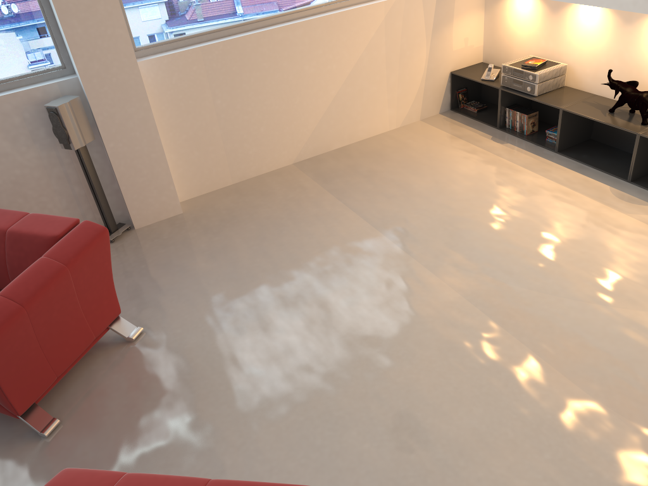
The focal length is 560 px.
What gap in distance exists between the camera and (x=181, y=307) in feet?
11.8

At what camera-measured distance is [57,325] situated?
2962 mm

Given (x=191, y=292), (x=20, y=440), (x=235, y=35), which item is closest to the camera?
(x=20, y=440)

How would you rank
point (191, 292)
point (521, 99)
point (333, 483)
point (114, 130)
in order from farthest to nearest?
point (521, 99) → point (114, 130) → point (191, 292) → point (333, 483)

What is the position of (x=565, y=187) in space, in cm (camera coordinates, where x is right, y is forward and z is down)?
(183, 426, -42)

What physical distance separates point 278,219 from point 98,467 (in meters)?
2.24

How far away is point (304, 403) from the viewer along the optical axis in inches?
112

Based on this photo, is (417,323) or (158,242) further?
(158,242)

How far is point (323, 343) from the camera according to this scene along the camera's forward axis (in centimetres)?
318

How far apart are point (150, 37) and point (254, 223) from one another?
1.61 metres

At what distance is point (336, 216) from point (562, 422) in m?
2.25

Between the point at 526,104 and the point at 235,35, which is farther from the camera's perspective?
the point at 526,104

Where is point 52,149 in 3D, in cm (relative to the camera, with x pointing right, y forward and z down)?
(-200, 414, -69)

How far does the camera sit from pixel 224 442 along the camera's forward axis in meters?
2.70

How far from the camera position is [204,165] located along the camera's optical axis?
477 centimetres

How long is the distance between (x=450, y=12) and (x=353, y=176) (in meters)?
1.90

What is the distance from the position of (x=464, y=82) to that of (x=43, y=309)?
449 centimetres

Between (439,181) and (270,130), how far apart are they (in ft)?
5.03

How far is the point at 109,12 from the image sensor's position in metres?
3.74

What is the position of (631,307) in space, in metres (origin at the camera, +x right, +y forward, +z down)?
(1.71, 3.12, 0.36)

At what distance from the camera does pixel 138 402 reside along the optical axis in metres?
2.98

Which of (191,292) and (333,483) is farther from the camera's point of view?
(191,292)

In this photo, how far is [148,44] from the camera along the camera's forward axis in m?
4.25
